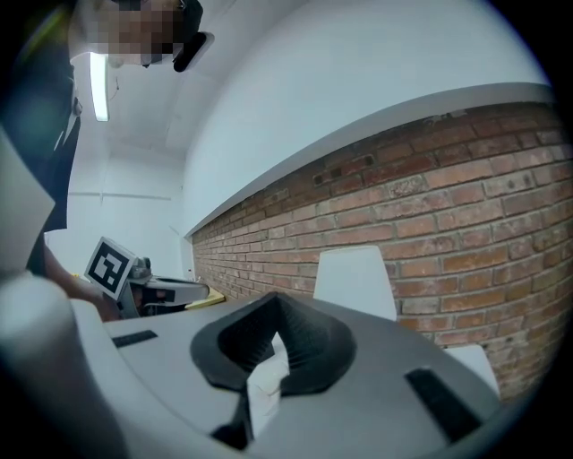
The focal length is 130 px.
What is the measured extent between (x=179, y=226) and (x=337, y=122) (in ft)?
7.873

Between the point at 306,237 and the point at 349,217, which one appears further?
the point at 306,237

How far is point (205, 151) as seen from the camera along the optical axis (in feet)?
3.599

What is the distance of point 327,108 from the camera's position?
0.317 metres

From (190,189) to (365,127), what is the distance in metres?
1.834

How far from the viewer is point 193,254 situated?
184.0 centimetres

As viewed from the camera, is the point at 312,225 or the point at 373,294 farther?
the point at 312,225

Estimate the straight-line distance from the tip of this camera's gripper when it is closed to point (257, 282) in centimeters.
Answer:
70.5

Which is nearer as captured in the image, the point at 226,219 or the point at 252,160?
the point at 252,160

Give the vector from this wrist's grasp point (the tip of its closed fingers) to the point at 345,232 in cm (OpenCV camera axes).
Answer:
(20.8, -4.0, 32.6)

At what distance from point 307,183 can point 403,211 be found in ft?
1.164

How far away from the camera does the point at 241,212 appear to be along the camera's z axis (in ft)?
2.833

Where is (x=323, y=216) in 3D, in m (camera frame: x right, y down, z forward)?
(0.143, -0.045, 0.489)

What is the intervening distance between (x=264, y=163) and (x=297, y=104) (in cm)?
25.6

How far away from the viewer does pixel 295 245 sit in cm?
56.8

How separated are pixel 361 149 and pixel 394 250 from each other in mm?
341

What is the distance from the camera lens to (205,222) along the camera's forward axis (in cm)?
116.3

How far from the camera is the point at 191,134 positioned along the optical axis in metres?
1.683

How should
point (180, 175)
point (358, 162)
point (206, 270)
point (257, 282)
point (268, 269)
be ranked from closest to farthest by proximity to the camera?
point (358, 162)
point (268, 269)
point (257, 282)
point (206, 270)
point (180, 175)

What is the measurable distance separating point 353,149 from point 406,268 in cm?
41.6

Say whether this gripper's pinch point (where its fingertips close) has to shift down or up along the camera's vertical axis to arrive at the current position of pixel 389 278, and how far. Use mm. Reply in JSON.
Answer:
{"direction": "down", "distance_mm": 94}

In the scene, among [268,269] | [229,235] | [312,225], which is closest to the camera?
[312,225]

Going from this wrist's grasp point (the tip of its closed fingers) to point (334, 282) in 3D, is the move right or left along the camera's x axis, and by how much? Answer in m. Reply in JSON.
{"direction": "right", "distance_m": 0.108}

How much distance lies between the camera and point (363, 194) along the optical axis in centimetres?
39.0

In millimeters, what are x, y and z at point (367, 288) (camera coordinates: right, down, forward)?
(159, 115, 226)

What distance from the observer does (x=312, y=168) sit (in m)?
0.516

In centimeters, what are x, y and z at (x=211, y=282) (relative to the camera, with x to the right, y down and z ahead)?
(-77.2, 57.0, 127.7)
